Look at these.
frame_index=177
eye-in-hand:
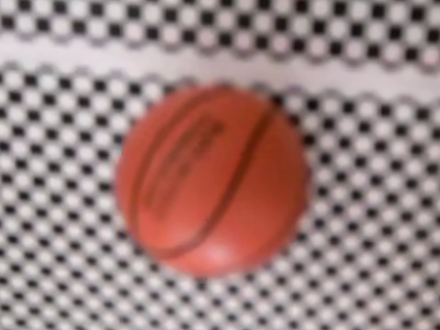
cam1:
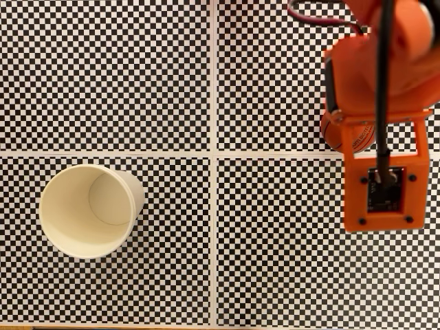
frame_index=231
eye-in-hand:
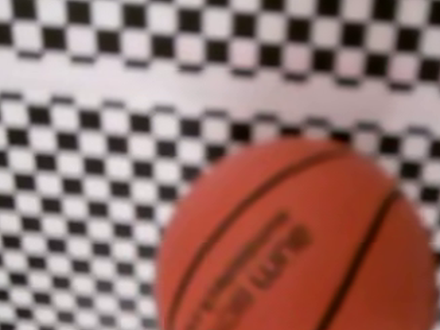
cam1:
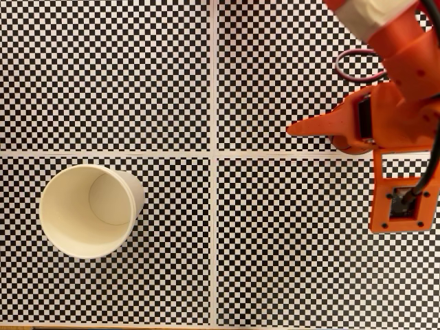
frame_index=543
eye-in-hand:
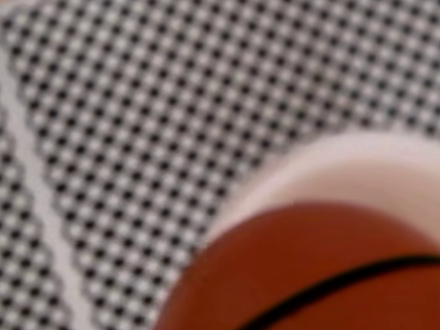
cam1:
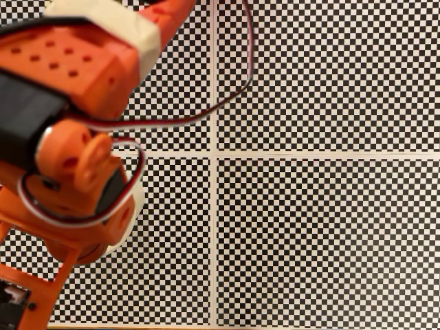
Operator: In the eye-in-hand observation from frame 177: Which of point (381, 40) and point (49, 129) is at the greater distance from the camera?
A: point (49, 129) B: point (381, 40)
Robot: A
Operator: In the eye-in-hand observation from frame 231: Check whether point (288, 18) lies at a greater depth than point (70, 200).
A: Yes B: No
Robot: B
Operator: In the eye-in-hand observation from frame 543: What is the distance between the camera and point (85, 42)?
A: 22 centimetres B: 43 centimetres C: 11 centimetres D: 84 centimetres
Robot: A
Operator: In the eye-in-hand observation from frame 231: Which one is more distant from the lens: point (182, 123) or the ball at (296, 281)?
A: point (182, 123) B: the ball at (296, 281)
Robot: A
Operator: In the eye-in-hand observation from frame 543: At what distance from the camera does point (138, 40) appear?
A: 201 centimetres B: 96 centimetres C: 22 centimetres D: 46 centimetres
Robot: C
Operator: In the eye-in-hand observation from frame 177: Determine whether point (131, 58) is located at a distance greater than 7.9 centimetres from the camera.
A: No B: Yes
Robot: B
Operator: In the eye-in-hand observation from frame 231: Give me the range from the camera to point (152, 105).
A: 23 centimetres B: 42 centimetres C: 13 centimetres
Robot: C
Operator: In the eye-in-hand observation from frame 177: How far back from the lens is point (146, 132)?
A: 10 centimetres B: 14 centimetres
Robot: B
